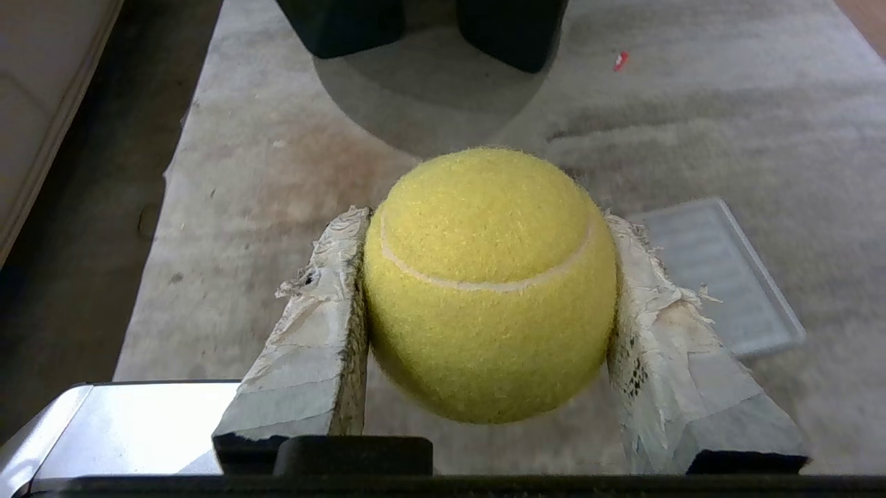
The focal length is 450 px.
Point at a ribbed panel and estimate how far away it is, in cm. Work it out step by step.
Location: (720, 277)
Opposite edges: (673, 206), (775, 352)
Apparent span = √((775 - 673)² + (352 - 206)²) = 178 px
Actual span ≈ 27.6 cm
Distance from the camera = focal length · actual span / apparent span = 450 · 27.6 / 178 = 69.8 cm
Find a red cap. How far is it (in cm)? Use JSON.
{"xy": [620, 61], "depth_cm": 96.6}
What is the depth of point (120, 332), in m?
0.781
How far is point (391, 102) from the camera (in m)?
0.974
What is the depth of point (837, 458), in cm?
58.5
